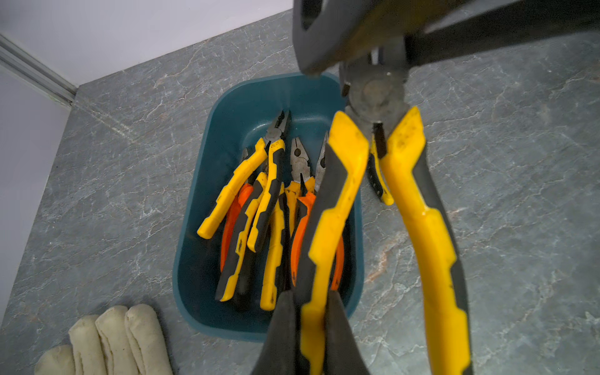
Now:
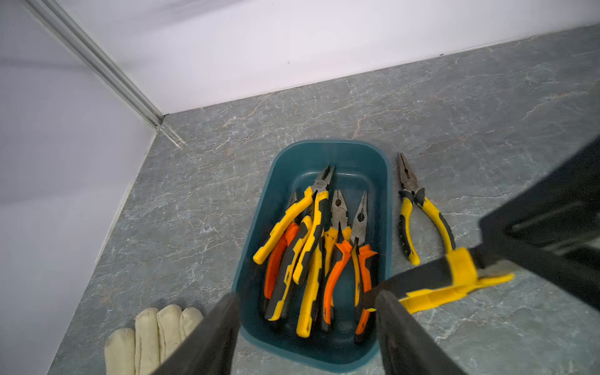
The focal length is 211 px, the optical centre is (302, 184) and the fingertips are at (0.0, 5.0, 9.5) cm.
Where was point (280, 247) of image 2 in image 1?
[233, 214]
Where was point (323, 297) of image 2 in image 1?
[290, 260]
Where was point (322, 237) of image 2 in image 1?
[283, 193]
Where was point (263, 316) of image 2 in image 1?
[216, 298]
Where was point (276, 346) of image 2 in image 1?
[237, 329]
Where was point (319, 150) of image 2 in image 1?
[269, 95]
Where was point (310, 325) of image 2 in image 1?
[274, 295]
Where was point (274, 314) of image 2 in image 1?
[226, 292]
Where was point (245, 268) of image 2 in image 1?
[189, 247]
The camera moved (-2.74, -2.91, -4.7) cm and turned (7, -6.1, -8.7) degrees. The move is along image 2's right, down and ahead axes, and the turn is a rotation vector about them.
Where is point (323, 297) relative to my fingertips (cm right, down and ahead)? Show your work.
In image 1: (290, 260)
Lens distortion: small
Corrected for the turn = (290, 260) rotated by (-7, 6.1, 8.7) degrees = (298, 289)
Shift in x = 298 - 323 = -25 px
Pixels from centre = 298 - 302 = -4 px
Depth = (focal length * move right - pixels from centre * move ahead) / shift = (211 * (-2.74) - (-4) * (-4.7)) / (-25) = (-578.14 - 18.8) / (-25) = -596.94 / (-25) = 23.9 cm
Right of the camera: about 2.4 cm
Down from the camera: about 11.9 cm
From the fingertips = (right, down, depth) - fingertips = (2.4, 11.9, 23.9) - (0.0, 5.0, 9.5) = (2.4, 6.9, 14.4) cm
Between the fingers? no
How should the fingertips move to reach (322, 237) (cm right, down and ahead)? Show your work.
In image 1: (283, 193)
Lens distortion: small
Corrected for the turn = (283, 193) rotated by (-7, 6.1, 8.7) degrees = (302, 218)
Shift in x = 302 - 322 = -20 px
Pixels from centre = 302 - 302 = 0 px
Depth = (focal length * move right - pixels from centre * move ahead) / shift = (211 * (-2.74) - 0 * (-4.7)) / (-20) = (-578.14 - 0) / (-20) = -578.14 / (-20) = 28.9 cm
Right of the camera: about 2.8 cm
Down from the camera: about 6.7 cm
From the fingertips = (right, down, depth) - fingertips = (2.8, 6.7, 28.9) - (0.0, 5.0, 9.5) = (2.8, 1.7, 19.4) cm
Between the fingers? no
